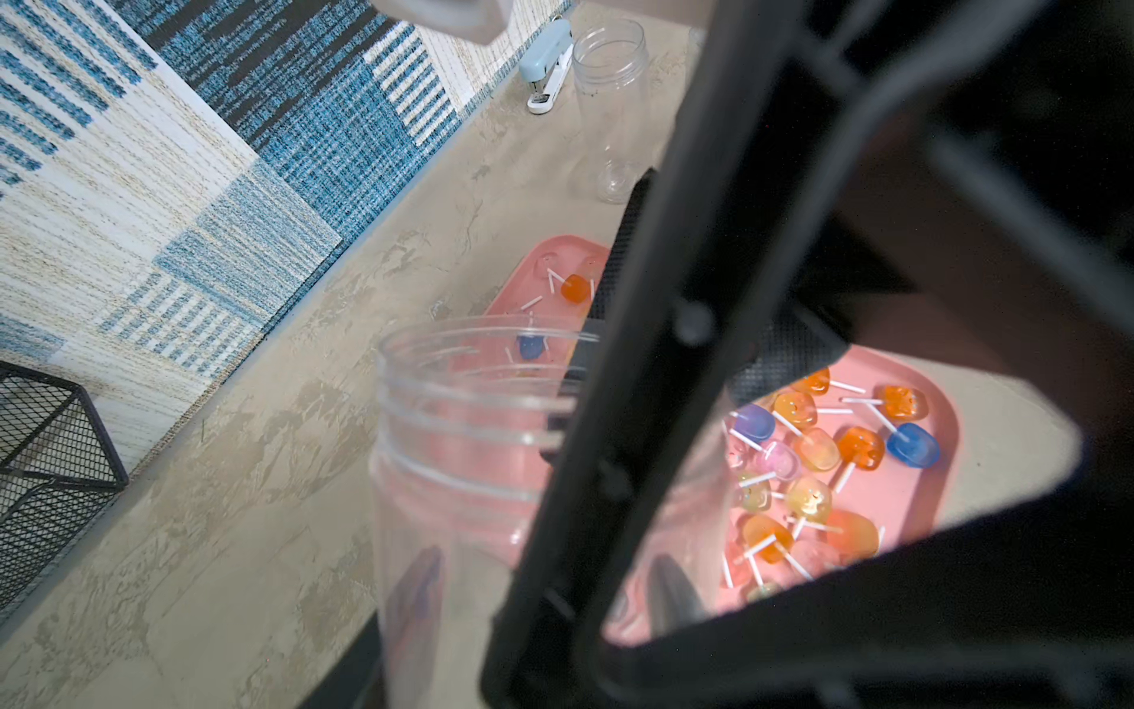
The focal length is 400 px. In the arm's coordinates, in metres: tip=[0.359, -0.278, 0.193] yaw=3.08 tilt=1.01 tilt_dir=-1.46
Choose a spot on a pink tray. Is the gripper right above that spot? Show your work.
Pink tray: pixel (895, 493)
Spot straight below the gripper: (625, 577)
Offset right in the image ≈ 0.153 m
Offset up in the image ≈ 0.036 m
Image right, in the arm's axes = (cos(yaw), sin(yaw)) = (cos(3.08), sin(3.08)) = (-0.998, 0.062)
Image up, in the arm's axes = (-sin(yaw), cos(yaw)) = (-0.062, -0.998)
Move = offset right · image right + offset up · image up = 0.153 · (-0.998, 0.062) + 0.036 · (-0.062, -0.998) = (-0.155, -0.026) m
New position = tip + move = (0.359, -0.278) + (-0.155, -0.026) = (0.204, -0.304) m
Distance to move = √((-0.155)² + (-0.026)²) = 0.157 m
Lined up (within 0.02 m)? 0.157 ≥ 0.02, so no
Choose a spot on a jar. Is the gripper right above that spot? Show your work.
Jar: pixel (612, 57)
Spot straight below the gripper: (625, 577)
Offset right in the image ≈ 0.033 m (measured parallel to the ground, though from here the point appears left of the landing spot)
Offset up in the image ≈ 0.307 m
Image right, in the arm's axes = (cos(yaw), sin(yaw)) = (cos(3.08), sin(3.08)) = (-0.998, 0.062)
Image up, in the arm's axes = (-sin(yaw), cos(yaw)) = (-0.062, -0.998)
Move = offset right · image right + offset up · image up = 0.033 · (-0.998, 0.062) + 0.307 · (-0.062, -0.998) = (-0.052, -0.304) m
New position = tip + move = (0.359, -0.278) + (-0.052, -0.304) = (0.307, -0.582) m
Distance to move = √((-0.052)² + (-0.304)²) = 0.308 m
Lined up (within 0.02 m)? 0.308 ≥ 0.02, so no
